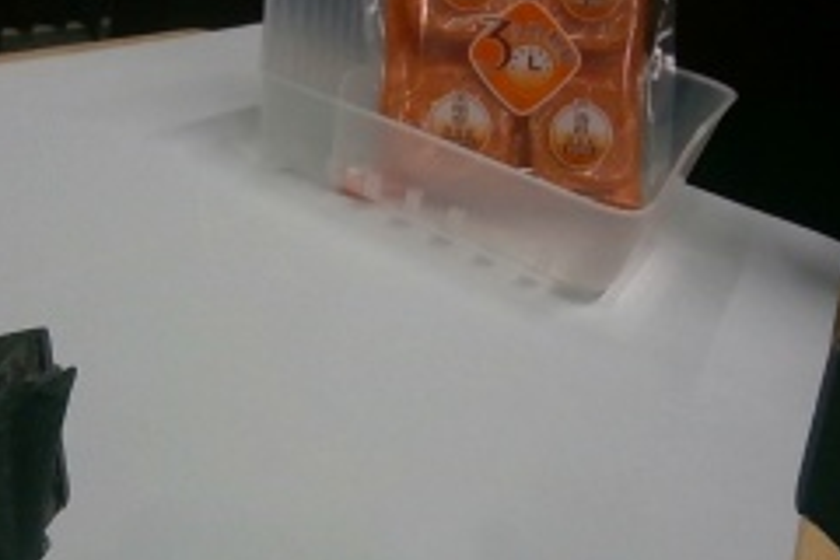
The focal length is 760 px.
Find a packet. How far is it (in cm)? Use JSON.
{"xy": [523, 1], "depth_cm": 38.2}
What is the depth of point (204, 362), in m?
0.280
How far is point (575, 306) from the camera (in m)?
0.371
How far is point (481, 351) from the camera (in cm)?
32.3
